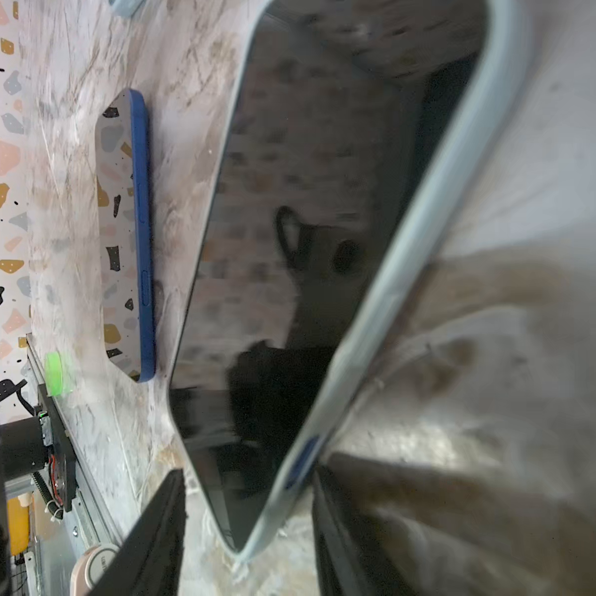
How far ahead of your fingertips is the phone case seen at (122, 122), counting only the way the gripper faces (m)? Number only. 0.13
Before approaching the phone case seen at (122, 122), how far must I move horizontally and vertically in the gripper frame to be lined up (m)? 0.07 left, then 0.09 up
